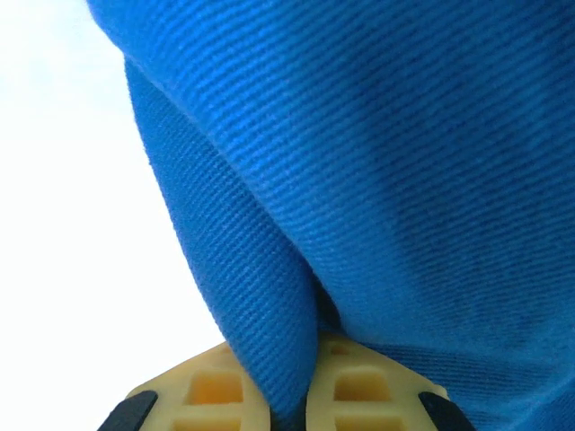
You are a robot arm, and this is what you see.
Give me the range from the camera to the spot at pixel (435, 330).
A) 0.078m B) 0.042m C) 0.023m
A)
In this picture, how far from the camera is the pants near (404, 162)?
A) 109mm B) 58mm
B)
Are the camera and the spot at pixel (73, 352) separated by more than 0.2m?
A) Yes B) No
B)
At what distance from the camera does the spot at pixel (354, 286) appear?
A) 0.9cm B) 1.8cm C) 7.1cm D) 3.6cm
C)
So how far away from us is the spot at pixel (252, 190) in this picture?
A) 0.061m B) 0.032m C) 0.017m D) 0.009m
A)
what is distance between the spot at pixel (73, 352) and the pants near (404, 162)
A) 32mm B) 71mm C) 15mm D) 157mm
D)
